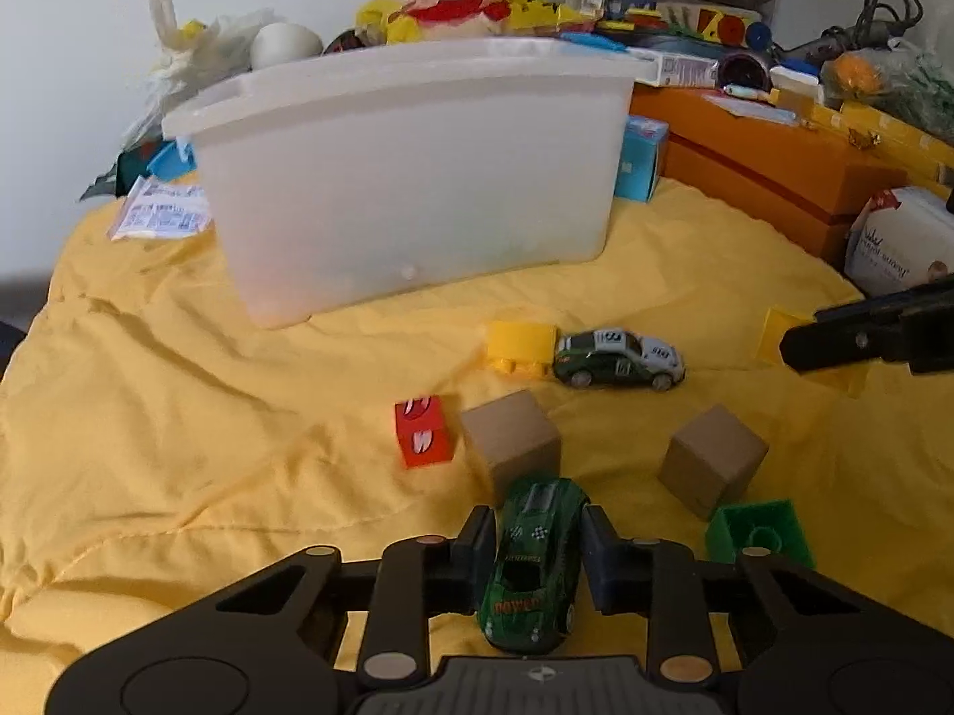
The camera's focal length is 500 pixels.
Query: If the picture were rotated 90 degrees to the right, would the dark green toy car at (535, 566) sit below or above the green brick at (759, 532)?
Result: Above.
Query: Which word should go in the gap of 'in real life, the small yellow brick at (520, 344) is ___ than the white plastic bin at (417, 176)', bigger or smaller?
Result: Smaller.
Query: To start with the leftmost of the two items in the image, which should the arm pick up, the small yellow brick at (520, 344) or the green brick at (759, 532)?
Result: The small yellow brick.
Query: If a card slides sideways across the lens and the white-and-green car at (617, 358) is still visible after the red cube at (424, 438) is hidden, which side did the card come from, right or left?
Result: Left.
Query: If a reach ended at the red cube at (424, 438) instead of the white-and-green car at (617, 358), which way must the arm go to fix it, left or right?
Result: Right.
